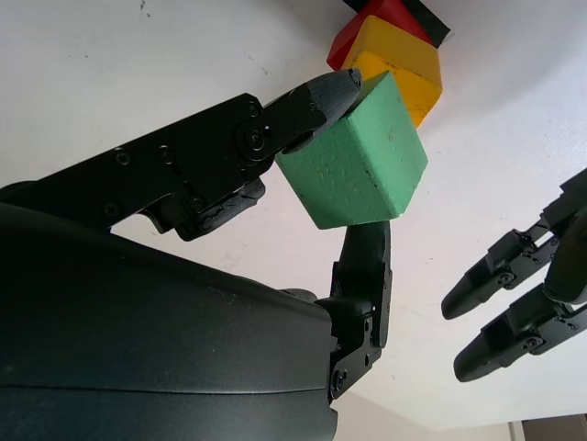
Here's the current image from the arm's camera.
[request] Is pixel column 548, row 112 at a shallower depth than pixel column 461, row 322?
[reply] yes
[request] What's nearer the camera in this picture, pixel column 439, row 152 or pixel column 305, row 265? Use a full sentence.
[reply] In the depth comparison of pixel column 439, row 152 and pixel column 305, row 265, the closer one is pixel column 439, row 152.
[request] From where the camera sits, does pixel column 524, row 403 lie nearer than pixel column 416, row 291?
[reply] no
[request] Tell me the distance between the camera and pixel column 5, row 141. I need it in cm. Use a full sentence.
[reply] Pixel column 5, row 141 lies at roughly 42.6 centimeters from the camera.
[request] I want to know how far pixel column 416, row 291 is from pixel column 5, row 141. I need it in cm. Use a full sentence.
[reply] Taking depth into account, pixel column 416, row 291 and pixel column 5, row 141 are 52.8 centimeters apart.
[request] What's the 3D distance pixel column 461, row 322 to pixel column 305, row 265 (cm)? Use a full sentence.
[reply] Pixel column 305, row 265 lies at a distance from pixel column 461, row 322 of about 21.8 centimeters.
